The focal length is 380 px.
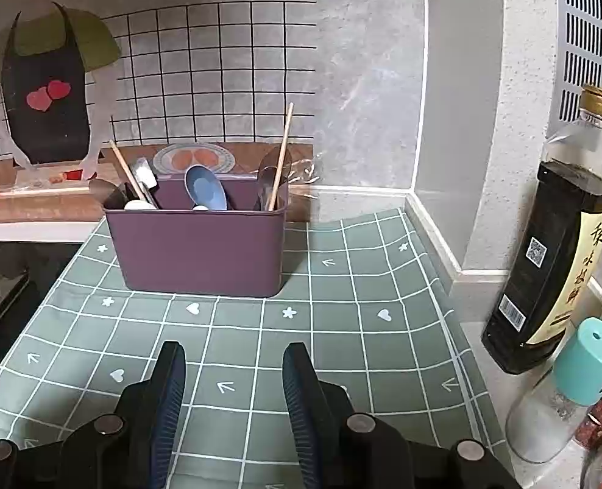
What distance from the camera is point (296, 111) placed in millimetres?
475

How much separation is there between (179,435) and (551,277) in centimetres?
32.6

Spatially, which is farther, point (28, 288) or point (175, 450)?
point (28, 288)

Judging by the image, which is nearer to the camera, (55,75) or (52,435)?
(52,435)

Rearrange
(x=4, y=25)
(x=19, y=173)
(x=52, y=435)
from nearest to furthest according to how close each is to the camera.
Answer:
(x=52, y=435)
(x=4, y=25)
(x=19, y=173)

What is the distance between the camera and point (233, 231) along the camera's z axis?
0.357 m

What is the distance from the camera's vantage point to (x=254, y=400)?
28.9 centimetres

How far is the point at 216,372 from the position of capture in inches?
12.24

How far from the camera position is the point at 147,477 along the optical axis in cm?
5.9

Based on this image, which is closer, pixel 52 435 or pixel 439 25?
pixel 52 435

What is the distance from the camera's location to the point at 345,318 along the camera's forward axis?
1.244 ft

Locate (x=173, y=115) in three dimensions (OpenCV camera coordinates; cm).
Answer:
(-16.8, -17.8, 46.9)

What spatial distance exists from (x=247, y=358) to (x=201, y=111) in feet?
1.074

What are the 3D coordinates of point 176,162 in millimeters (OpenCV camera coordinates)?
(-174, -119, 505)

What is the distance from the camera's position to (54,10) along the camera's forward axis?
367 millimetres

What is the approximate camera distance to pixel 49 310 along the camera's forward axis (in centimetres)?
34.2

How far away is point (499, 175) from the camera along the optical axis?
1.030 feet

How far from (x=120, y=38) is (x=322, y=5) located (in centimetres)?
26.9

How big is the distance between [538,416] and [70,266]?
0.522 m

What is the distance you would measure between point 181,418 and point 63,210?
17.18 inches

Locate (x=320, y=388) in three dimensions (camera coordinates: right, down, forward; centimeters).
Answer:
(0.6, 3.7, 9.4)

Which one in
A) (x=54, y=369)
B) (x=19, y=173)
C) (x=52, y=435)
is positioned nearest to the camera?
(x=52, y=435)

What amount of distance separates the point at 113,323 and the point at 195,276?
0.102 metres
